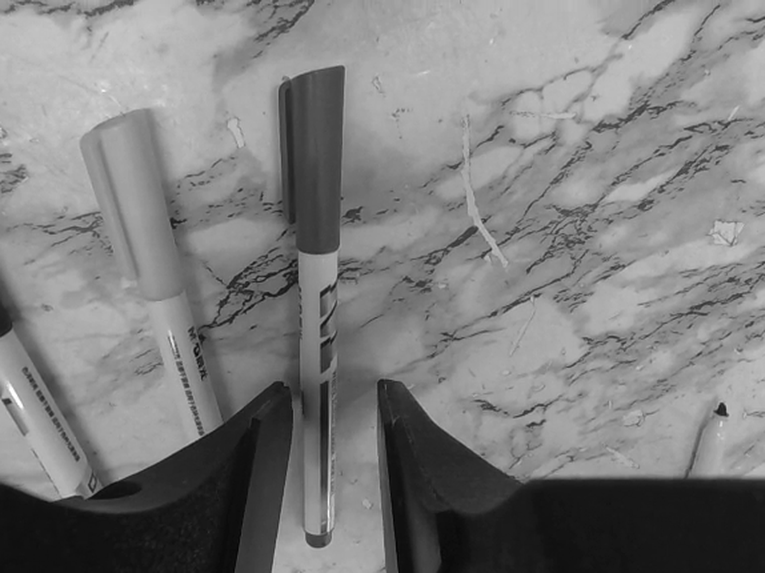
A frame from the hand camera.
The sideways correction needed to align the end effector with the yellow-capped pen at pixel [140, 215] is 0.041 m left.
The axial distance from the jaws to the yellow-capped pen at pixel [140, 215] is 0.012 m.
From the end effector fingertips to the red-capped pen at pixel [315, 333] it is 0.022 m.
